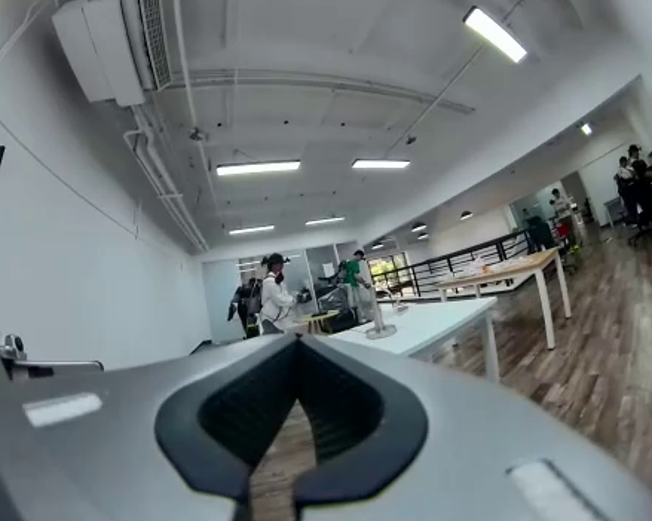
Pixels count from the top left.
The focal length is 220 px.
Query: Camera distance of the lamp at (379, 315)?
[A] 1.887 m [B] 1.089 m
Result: [B]
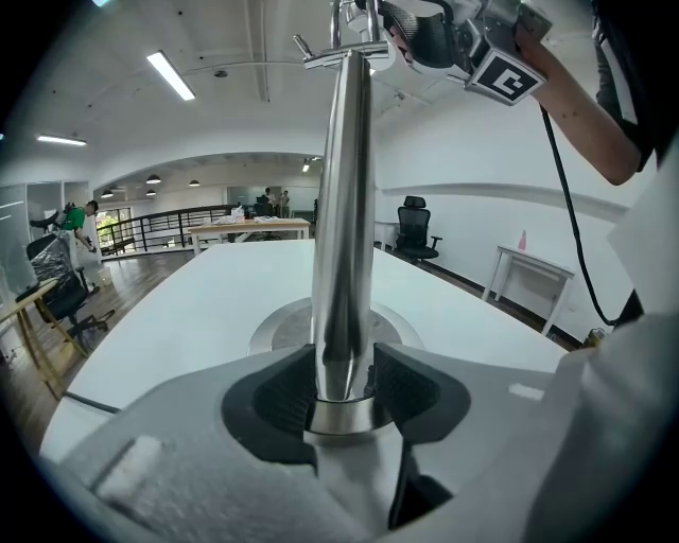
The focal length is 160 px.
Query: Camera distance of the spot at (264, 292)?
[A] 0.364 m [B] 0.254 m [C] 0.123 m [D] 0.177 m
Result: [B]
